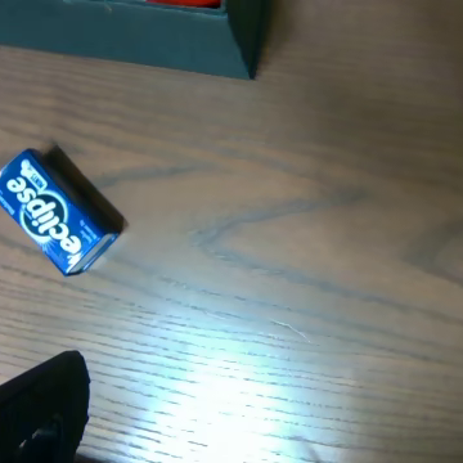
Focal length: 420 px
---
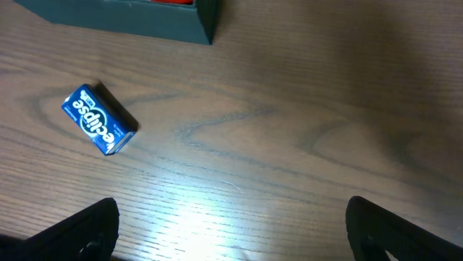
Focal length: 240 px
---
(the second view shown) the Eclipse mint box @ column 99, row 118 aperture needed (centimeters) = 3.8
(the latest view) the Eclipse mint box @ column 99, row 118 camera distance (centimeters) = 25.2
